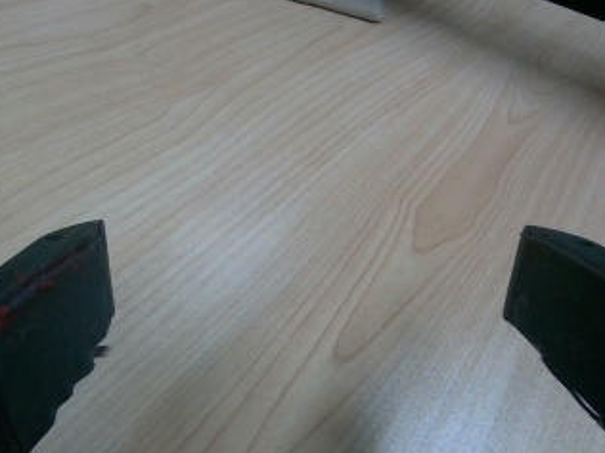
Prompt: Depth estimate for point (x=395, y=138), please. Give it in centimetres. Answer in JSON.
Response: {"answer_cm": 21.5}

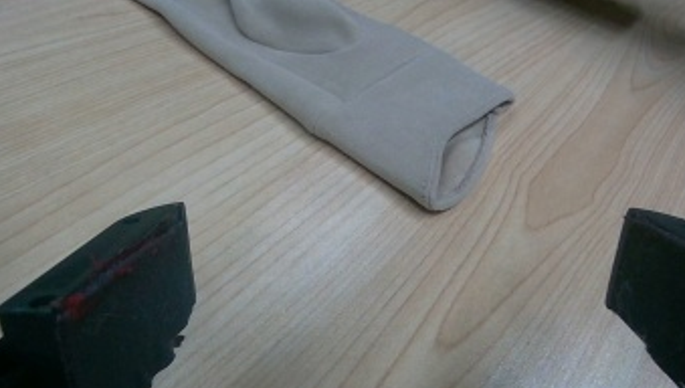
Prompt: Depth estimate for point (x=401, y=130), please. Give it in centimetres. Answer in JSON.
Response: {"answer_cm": 18.4}

